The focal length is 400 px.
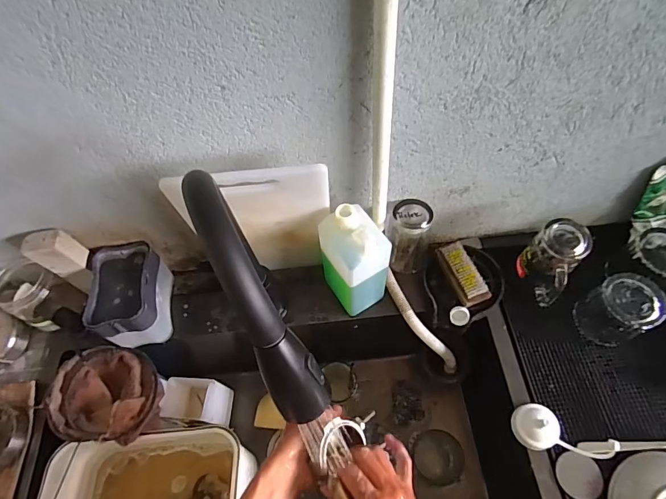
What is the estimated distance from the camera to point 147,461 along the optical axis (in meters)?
0.705

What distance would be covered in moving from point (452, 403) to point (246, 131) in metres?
0.638

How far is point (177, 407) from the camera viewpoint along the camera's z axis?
0.744 m

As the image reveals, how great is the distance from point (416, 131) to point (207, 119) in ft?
0.813

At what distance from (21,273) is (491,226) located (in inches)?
31.58

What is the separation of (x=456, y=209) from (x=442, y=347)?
0.230 meters

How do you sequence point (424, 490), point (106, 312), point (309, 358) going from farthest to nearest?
point (424, 490) → point (106, 312) → point (309, 358)

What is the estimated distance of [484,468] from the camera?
73.7 cm

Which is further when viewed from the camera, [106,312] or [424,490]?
[424,490]

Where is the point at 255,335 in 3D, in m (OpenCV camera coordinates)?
(-0.061, 0.067, 0.314)

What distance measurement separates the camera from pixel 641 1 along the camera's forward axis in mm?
380

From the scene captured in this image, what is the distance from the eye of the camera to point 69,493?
61.4 cm

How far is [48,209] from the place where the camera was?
0.562 metres

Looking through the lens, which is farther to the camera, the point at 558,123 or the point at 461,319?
the point at 461,319

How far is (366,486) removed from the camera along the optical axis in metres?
0.424

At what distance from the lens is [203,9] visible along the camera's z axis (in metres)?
0.347

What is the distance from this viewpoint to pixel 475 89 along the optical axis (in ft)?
1.476

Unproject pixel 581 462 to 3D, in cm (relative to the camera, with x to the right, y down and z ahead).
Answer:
(34.8, 29.9, 56.5)

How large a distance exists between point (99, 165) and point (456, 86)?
0.432 meters

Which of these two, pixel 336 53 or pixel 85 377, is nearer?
pixel 336 53

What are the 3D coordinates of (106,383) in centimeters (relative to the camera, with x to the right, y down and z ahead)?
(-36.0, 21.3, 64.1)

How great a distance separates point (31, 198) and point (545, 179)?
73.3 centimetres

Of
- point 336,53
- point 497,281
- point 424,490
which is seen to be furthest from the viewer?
point 424,490
